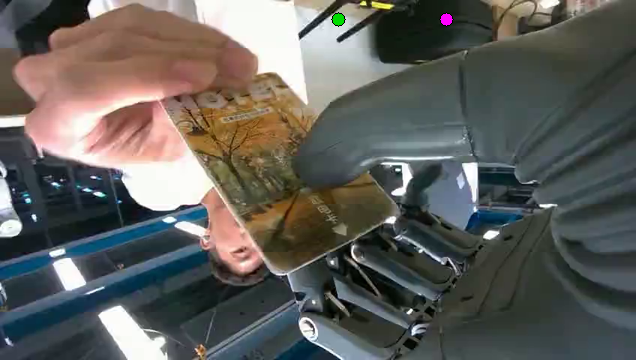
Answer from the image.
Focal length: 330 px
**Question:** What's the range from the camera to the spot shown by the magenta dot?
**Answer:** About 0.600 meters.

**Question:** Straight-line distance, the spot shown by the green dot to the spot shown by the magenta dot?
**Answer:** About 0.206 meters.

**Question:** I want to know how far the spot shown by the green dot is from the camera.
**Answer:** About 0.653 meters.

